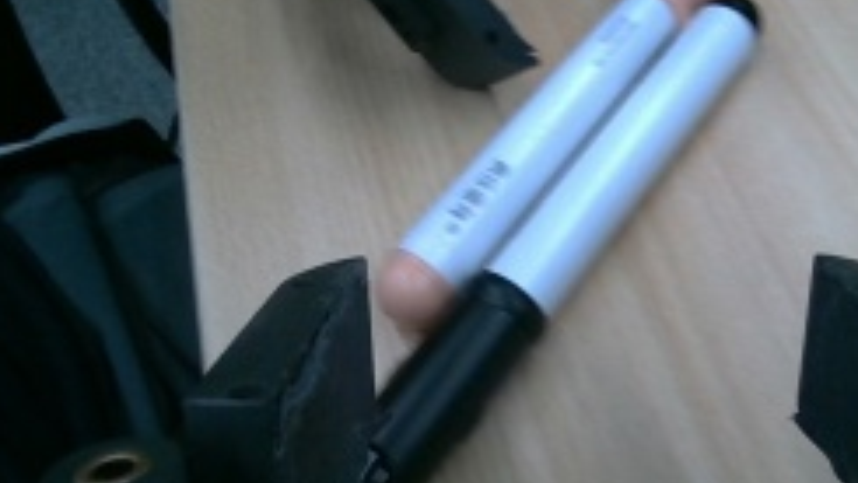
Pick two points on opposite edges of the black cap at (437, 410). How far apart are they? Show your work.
Actual size ≈ 1.5 cm
Opposite edges: (394, 375), (465, 432)
Size in the image = √((465 - 394)² + (432 - 375)²) = 91 px
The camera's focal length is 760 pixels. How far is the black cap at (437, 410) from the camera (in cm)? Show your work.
Distance = focal length · actual size / size in the image = 760 · 1.5 / 91 = 12.5 cm
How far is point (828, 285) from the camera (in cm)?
9.3
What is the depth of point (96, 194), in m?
0.258
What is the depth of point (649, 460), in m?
0.131
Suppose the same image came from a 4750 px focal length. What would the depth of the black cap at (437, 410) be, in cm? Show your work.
Distance = focal length · actual size / size in the image = 4750 · 1.5 / 91 = 78.3 cm
